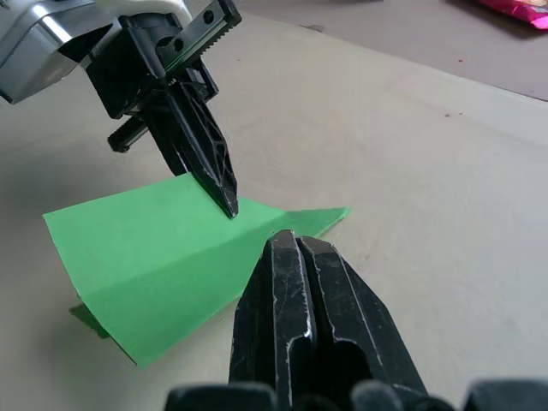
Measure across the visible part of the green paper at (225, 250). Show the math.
Actual size ≈ 13.8 cm
Opposite edges: (79, 294), (344, 216)
Size in the image = sqrt((344 - 79)^2 + (294 - 216)^2) = 276 px
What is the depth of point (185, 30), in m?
0.152
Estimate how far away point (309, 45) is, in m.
0.360
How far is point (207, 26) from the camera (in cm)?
14.7
